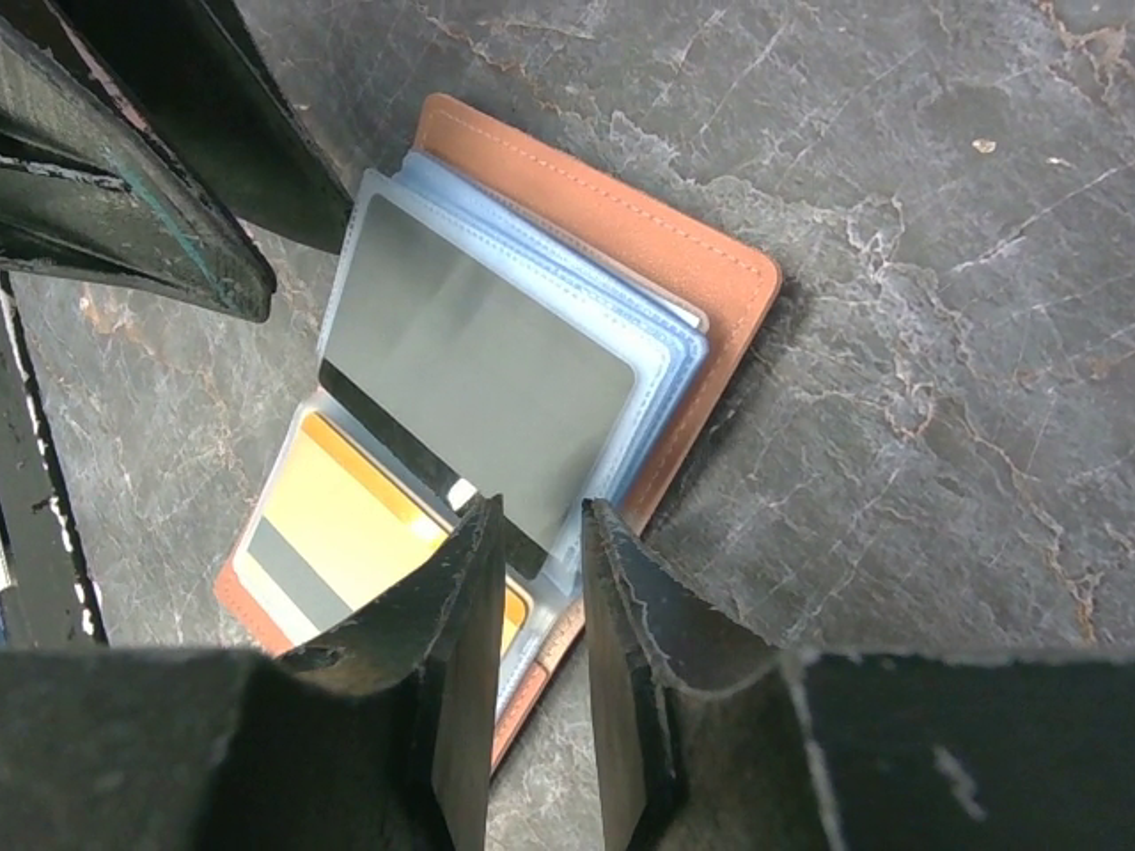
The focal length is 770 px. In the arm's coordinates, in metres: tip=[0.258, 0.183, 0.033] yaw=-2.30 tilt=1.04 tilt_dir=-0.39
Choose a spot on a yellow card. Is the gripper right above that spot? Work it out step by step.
Yellow card: at (336, 515)
Spot straight below the gripper: (573, 511)
Error right in the image ~ -0.071 m
Error up in the image ~ -0.003 m
Image right, in the arm's axes = (cos(yaw), sin(yaw)) = (cos(-2.30), sin(-2.30)) = (-0.666, -0.746)
Image up, in the arm's axes = (-sin(yaw), cos(yaw)) = (0.746, -0.666)
Move = error right * image right + error up * image up = -0.071 * (-0.666, -0.746) + (-0.003) * (0.746, -0.666) = (0.045, 0.055) m
Target = tip + move = (0.258, 0.183) + (0.045, 0.055) = (0.303, 0.238) m
Length of the move = sqrt(0.045**2 + 0.055**2) = 0.071 m
Lined up (within 0.02 m)? 0.071 >= 0.02, so no
